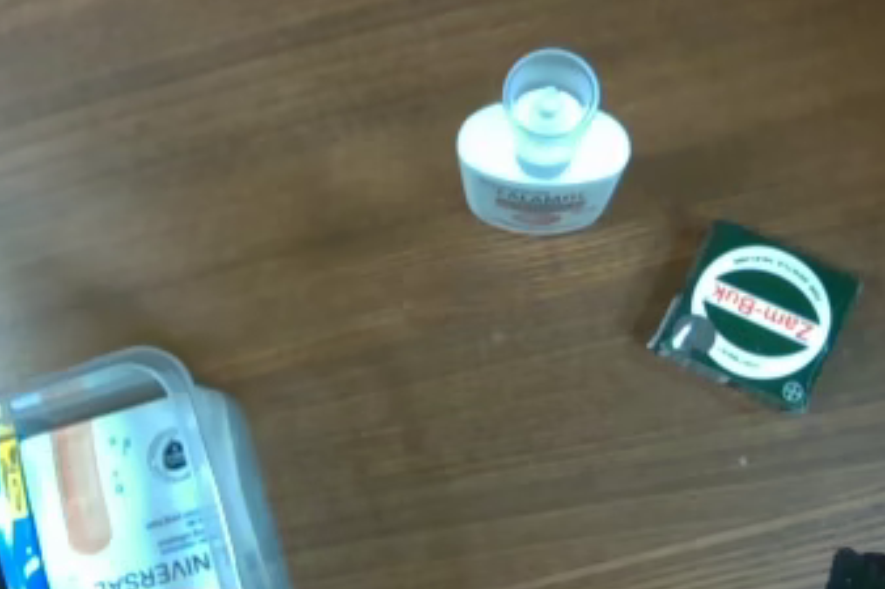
If the gripper ignored the item closer to the image's top edge, which of the small white-capped bottle near (540, 145) or the dark green square Zam-Buk packet near (755, 315) would it pick?
a: the dark green square Zam-Buk packet
b: the small white-capped bottle
a
Suppose the dark green square Zam-Buk packet near (755, 315) and the small white-capped bottle near (540, 145) swapped spots. In the image, which side of the dark green square Zam-Buk packet near (755, 315) would the small white-capped bottle near (540, 145) then be on: right or left?
a: right
b: left
a
To help a person at the camera spot the dark green square Zam-Buk packet near (755, 315), should I tell them it's right or left of the small white-capped bottle near (540, 145)?
a: left
b: right
b
Calling sorted(objects, key=lambda o: o.y) on pixel coordinates with y pointing down, which is last, the dark green square Zam-Buk packet near (755, 315) or the small white-capped bottle near (540, 145)?
a: the small white-capped bottle
b: the dark green square Zam-Buk packet
b
